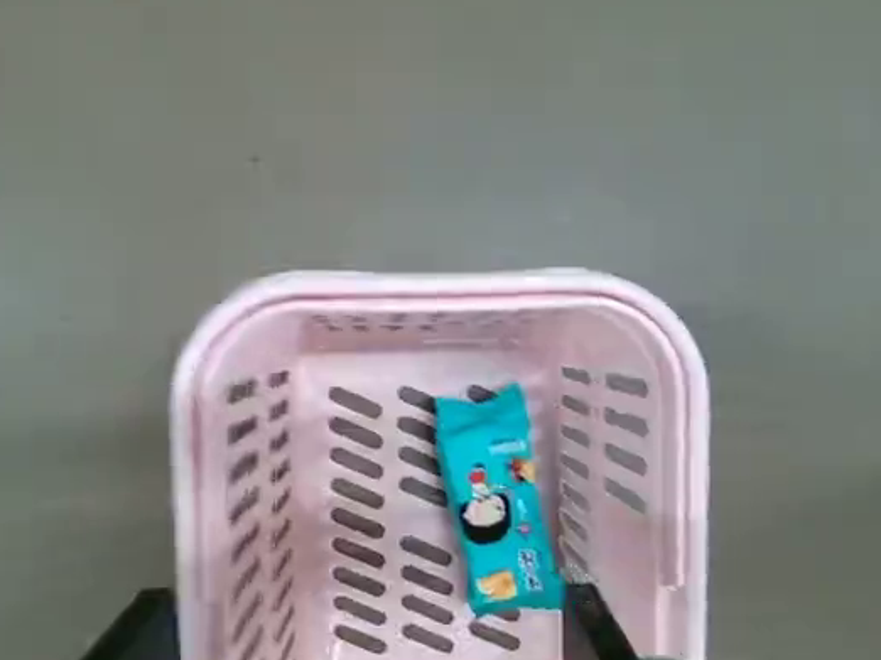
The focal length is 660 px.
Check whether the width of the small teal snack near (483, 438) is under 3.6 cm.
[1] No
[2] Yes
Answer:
[1] No
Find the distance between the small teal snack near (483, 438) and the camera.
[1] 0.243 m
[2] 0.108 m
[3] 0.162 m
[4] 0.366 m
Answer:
[4] 0.366 m
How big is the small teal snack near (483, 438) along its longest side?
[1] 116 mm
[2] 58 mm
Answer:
[1] 116 mm
